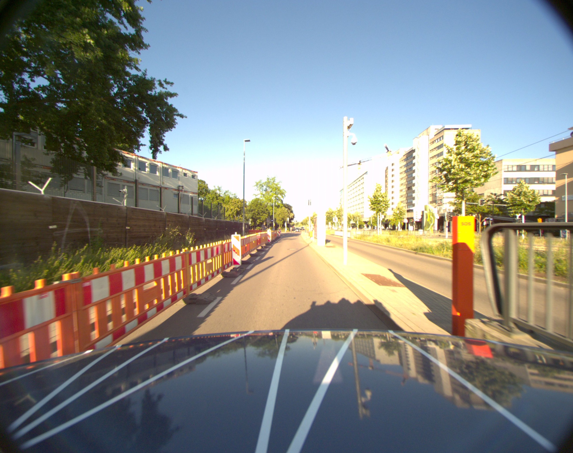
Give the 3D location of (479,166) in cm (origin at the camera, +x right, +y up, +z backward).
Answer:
(927, 298, -971)

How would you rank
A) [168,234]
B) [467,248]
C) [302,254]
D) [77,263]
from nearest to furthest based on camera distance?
[467,248] < [77,263] < [168,234] < [302,254]

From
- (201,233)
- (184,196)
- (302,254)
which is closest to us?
(302,254)

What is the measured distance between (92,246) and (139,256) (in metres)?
1.26

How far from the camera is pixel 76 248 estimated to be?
598cm

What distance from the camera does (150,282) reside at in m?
3.23

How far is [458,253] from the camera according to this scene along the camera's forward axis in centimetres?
256

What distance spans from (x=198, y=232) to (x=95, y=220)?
733cm

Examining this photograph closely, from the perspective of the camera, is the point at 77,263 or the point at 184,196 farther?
the point at 184,196

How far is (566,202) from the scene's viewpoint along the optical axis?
102 feet

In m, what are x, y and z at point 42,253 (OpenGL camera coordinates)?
(-6.33, -0.63, -5.19)

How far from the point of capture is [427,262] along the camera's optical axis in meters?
8.78

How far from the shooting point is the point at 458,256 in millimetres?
2558

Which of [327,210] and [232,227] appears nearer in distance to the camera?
[232,227]

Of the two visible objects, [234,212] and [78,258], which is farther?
[234,212]

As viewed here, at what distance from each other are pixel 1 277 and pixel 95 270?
4.94 feet

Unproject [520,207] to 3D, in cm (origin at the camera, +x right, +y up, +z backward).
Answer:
(2280, 207, -1971)

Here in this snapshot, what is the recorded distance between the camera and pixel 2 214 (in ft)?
14.7

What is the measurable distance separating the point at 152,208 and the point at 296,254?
18.5 metres

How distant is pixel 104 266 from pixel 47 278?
1271 millimetres

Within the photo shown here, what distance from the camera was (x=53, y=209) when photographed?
5.45m

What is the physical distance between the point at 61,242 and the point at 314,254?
9769 millimetres

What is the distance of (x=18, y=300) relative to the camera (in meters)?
3.83
